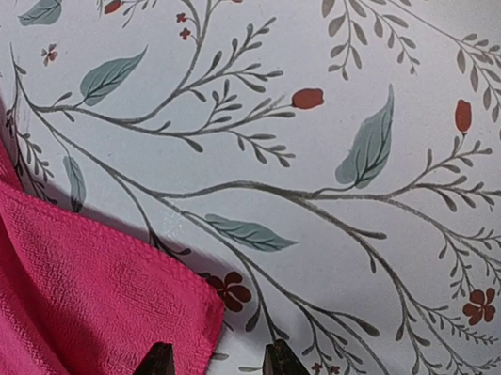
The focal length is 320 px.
the hot pink towel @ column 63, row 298 distance (gripper tips): 2.9 inches
